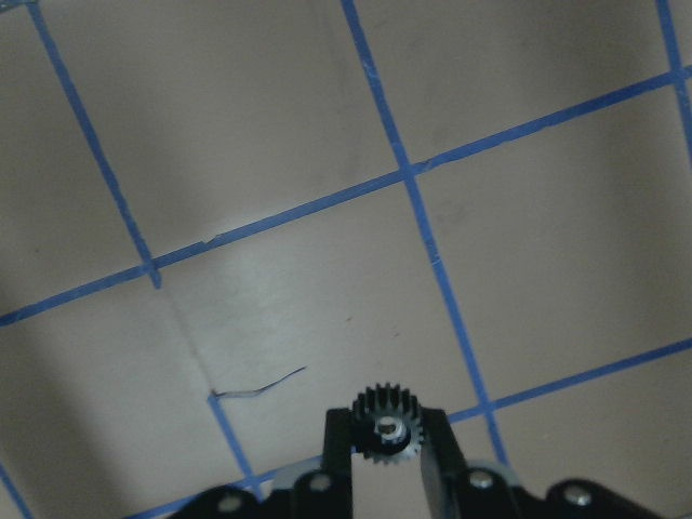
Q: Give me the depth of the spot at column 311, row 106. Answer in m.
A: Approximately 0.425m
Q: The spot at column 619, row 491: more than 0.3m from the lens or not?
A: Yes
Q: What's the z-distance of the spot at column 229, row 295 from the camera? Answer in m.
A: Approximately 0.464m
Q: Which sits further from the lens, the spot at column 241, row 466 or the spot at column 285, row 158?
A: The spot at column 241, row 466
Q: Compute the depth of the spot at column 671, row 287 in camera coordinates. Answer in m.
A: Approximately 0.458m
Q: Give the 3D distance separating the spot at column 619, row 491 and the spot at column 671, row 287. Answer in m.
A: Approximately 0.216m
